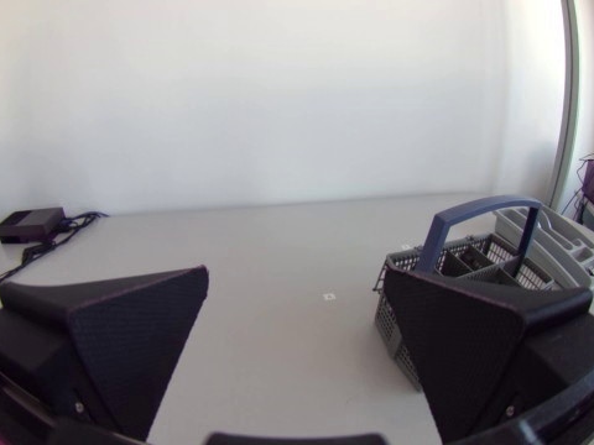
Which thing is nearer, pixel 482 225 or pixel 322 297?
pixel 322 297

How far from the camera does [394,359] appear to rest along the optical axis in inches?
12.73

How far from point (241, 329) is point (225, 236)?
27.4 cm

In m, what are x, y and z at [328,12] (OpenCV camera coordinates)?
(0.083, -0.534, 0.569)

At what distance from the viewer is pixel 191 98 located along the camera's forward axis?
1.997 ft

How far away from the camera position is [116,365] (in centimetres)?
5.1

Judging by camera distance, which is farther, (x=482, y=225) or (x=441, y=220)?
(x=482, y=225)

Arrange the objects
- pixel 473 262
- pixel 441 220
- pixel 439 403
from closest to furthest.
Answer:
pixel 439 403 < pixel 441 220 < pixel 473 262

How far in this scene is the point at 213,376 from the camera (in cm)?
30.3

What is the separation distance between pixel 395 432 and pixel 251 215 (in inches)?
23.03

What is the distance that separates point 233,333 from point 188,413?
141 mm

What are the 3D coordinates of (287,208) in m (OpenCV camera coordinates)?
(-0.025, -0.038, 0.752)

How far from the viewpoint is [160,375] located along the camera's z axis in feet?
0.220

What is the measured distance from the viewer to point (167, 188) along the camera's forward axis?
2.290 ft

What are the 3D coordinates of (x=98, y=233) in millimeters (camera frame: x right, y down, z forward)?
(-511, 37, 593)

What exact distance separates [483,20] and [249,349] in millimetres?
1149

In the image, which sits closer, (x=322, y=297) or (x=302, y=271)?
(x=322, y=297)

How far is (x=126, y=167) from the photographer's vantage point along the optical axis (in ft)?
2.122

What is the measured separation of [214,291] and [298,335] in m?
0.166

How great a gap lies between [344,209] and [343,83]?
1.115 feet

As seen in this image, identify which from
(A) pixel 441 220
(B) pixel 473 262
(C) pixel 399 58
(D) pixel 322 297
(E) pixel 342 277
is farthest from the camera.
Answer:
(C) pixel 399 58

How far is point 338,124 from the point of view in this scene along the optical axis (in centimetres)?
71.3

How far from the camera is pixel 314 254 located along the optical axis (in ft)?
1.833
